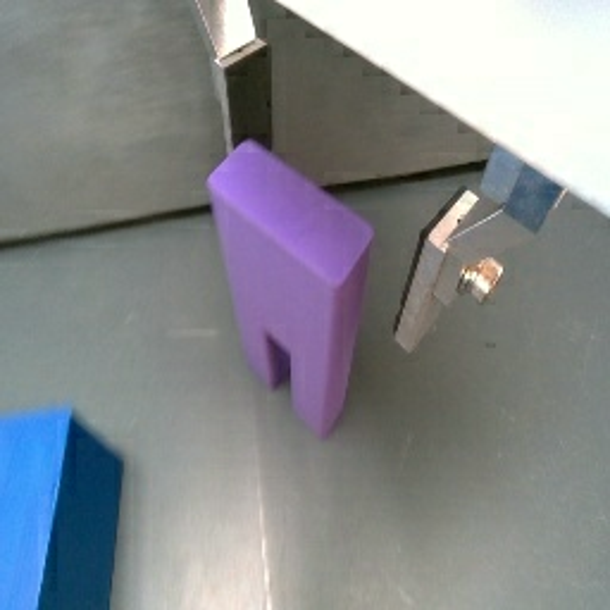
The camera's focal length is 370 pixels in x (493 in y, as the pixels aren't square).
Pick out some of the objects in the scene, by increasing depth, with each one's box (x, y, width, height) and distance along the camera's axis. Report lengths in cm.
1. purple block: [207, 141, 165, 295]; 10.8 cm
2. blue block: [0, 407, 122, 203]; 13.2 cm

